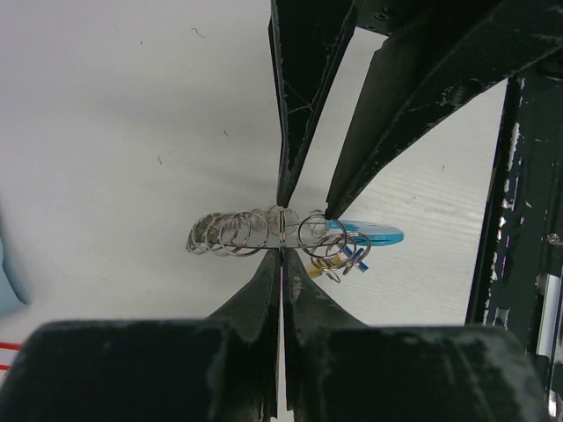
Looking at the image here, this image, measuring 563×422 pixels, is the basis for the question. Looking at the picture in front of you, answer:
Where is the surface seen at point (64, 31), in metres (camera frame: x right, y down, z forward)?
(-0.229, -0.184, 0.349)

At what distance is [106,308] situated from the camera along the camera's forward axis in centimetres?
31.0

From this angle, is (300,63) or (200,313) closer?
(300,63)

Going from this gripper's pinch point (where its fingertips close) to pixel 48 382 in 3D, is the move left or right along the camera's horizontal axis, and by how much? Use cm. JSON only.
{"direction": "left", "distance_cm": 1.9}

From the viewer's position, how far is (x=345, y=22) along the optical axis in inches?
3.08

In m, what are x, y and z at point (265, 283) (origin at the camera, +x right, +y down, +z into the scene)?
(-0.006, 0.022, 0.101)

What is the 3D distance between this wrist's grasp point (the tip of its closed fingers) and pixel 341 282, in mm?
170

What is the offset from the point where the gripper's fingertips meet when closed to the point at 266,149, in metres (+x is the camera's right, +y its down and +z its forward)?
(-0.017, -0.077, 0.175)

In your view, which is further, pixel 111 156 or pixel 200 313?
pixel 111 156

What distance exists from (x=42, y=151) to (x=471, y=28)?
0.38 m

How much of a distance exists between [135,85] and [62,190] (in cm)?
12.4

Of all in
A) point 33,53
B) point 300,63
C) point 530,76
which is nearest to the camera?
point 300,63

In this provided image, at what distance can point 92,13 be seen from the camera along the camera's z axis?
35.0 cm

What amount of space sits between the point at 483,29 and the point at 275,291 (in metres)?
0.08

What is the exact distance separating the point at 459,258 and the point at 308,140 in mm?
248

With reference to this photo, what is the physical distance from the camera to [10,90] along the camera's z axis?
342 millimetres

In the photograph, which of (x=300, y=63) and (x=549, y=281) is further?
(x=549, y=281)

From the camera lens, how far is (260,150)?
0.32 metres

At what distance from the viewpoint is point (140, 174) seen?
0.33m

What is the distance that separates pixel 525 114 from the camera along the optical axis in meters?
0.32

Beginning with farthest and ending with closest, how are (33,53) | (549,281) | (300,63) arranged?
(33,53) > (549,281) > (300,63)

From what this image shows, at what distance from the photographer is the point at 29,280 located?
12.45 inches

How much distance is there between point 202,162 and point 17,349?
0.24m

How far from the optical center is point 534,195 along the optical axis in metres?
0.31

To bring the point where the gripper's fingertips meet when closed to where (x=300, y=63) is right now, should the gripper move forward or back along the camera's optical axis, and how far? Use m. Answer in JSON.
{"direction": "back", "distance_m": 0.059}

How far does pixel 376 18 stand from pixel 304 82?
0.05 m

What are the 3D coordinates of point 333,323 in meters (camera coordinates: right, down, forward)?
(0.010, 0.024, 0.073)
